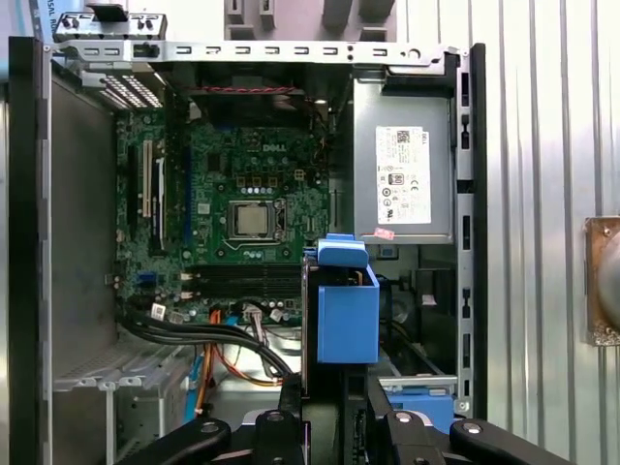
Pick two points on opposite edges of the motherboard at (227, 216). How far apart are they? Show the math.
Real size ≈ 24.0 cm
Edge pixels: (117, 214), (329, 218)
Apparent size = sqrt((329 - 117)^2 + (218 - 214)^2) = 212 px
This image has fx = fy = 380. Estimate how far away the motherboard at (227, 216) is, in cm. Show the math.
Distance from the camera = focal length * real size / apparent size = 380 * 24.0 / 212 = 43.0 cm
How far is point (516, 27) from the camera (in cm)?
47.0
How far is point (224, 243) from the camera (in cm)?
43.7
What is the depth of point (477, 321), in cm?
29.4
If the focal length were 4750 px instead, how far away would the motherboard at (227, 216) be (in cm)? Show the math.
Distance from the camera = focal length * real size / apparent size = 4750 * 24.0 / 212 = 537.7 cm
